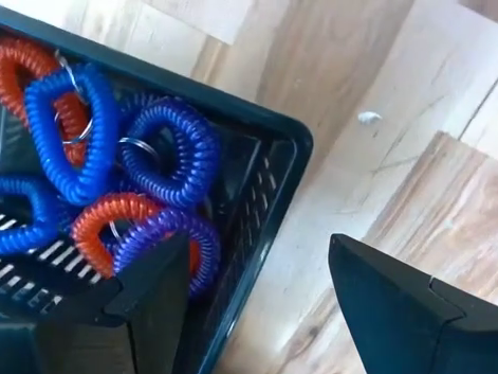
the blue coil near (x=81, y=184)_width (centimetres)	3.5
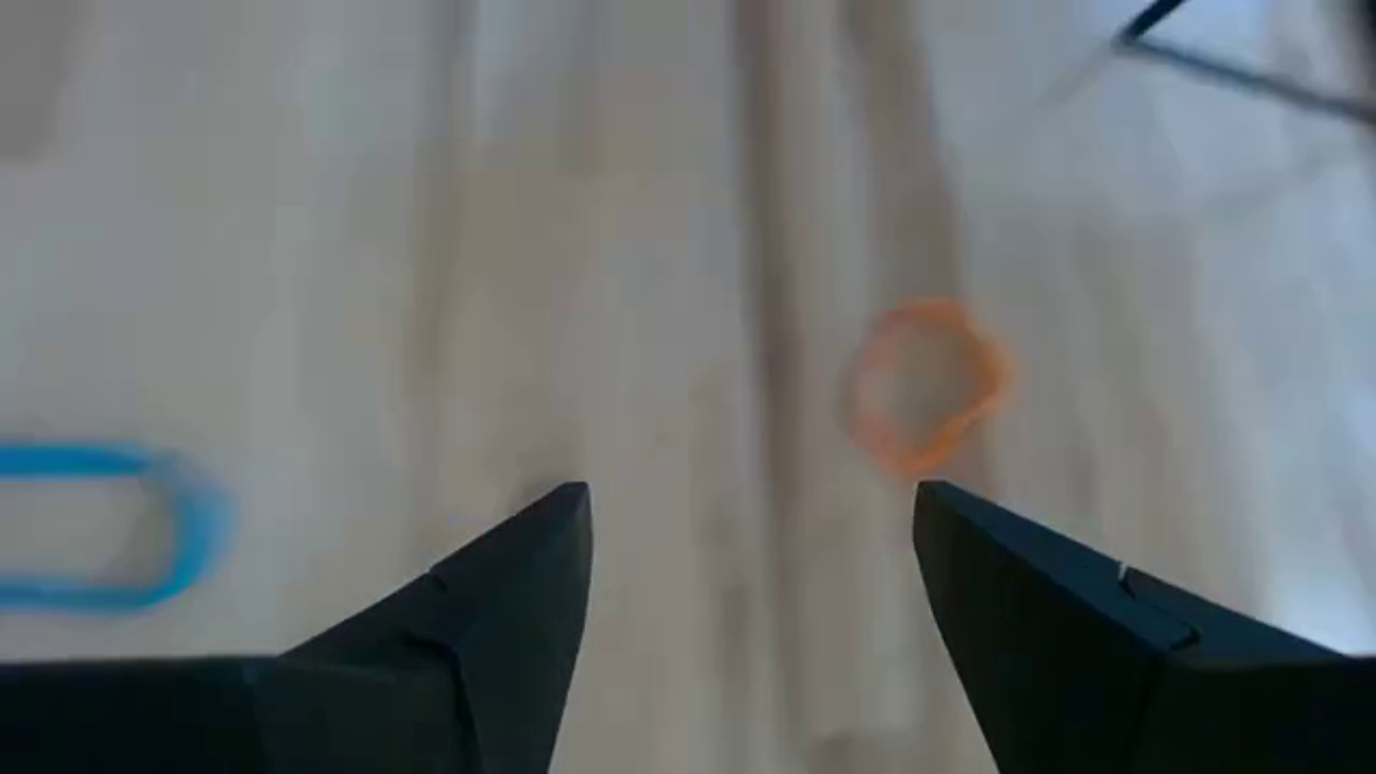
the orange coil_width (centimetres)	4.6
